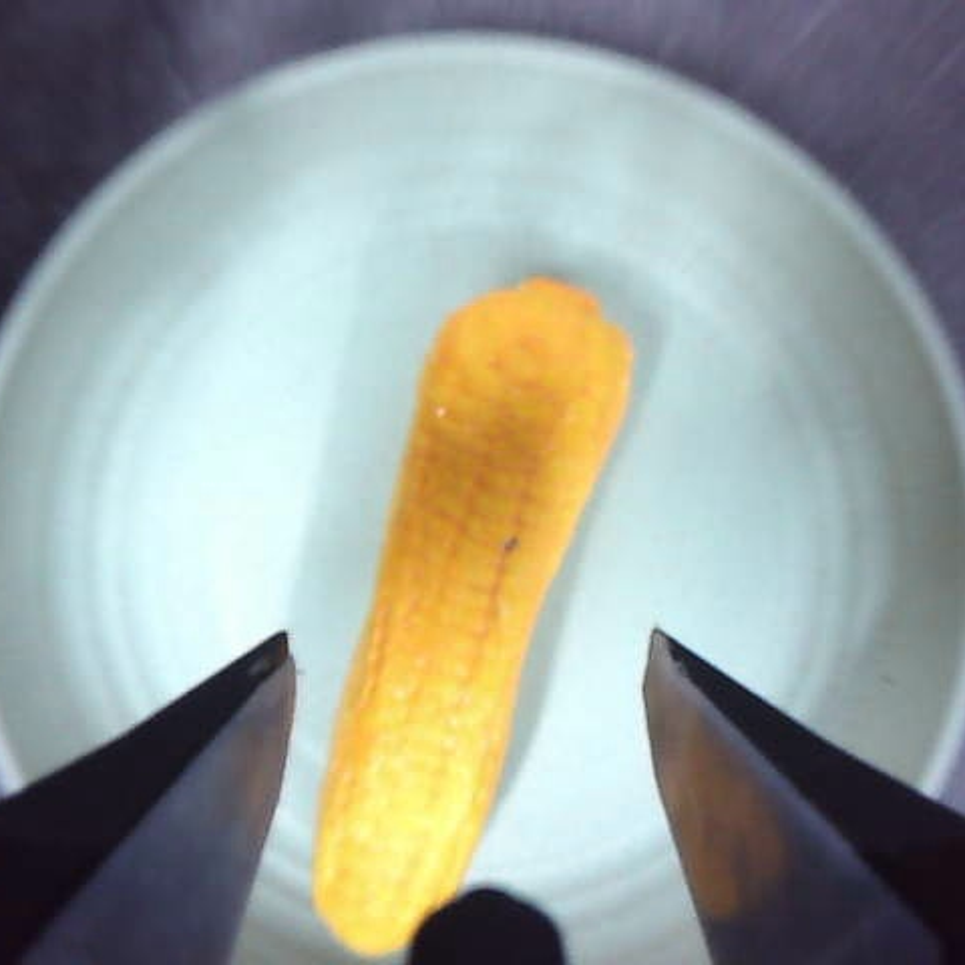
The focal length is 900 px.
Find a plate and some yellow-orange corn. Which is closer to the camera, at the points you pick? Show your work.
Plate: pixel (181, 447), depth ≈ 19.8 cm
Yellow-orange corn: pixel (521, 401), depth ≈ 16.2 cm
Comparison: 16.2 < 19.8
Closer to the camera: yellow-orange corn
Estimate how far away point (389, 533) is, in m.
0.17
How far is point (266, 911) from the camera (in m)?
0.20
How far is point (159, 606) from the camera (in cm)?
20.0
